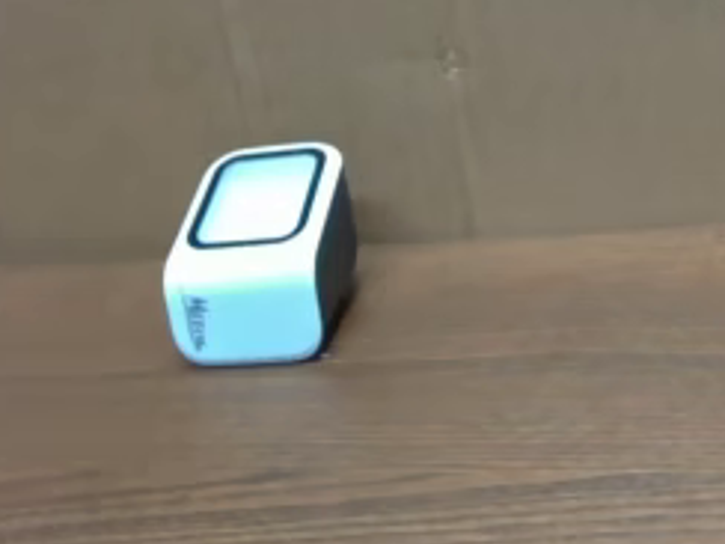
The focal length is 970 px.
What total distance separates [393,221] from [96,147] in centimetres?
22.8

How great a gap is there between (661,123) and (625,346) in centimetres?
16.6

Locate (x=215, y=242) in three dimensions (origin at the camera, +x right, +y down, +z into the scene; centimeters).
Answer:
(-7.9, -1.6, 54.9)

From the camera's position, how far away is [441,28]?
0.598 metres

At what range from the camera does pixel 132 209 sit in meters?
0.739

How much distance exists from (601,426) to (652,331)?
0.086 metres

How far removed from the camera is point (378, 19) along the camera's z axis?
1.998 ft

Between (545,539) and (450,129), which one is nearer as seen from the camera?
(545,539)

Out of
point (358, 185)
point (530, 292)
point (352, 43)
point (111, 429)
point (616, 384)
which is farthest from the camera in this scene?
point (358, 185)

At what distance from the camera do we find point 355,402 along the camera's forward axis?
0.492 metres

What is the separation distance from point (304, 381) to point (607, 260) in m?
0.200

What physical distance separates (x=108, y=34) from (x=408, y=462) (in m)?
0.399

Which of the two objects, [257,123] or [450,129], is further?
[257,123]

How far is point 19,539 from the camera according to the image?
446 mm

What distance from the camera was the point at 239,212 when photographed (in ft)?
1.848

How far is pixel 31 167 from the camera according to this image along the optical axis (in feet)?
2.477

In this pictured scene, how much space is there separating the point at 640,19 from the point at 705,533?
1.055ft

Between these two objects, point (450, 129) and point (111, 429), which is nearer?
point (111, 429)

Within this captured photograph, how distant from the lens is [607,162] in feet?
1.961

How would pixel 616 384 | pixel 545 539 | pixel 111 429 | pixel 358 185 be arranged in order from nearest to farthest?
1. pixel 545 539
2. pixel 616 384
3. pixel 111 429
4. pixel 358 185

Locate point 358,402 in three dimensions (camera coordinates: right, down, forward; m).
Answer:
(-0.001, 0.066, 0.491)

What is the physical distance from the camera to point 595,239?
0.609m

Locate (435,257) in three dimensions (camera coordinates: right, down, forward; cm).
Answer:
(5.0, -1.0, 63.5)
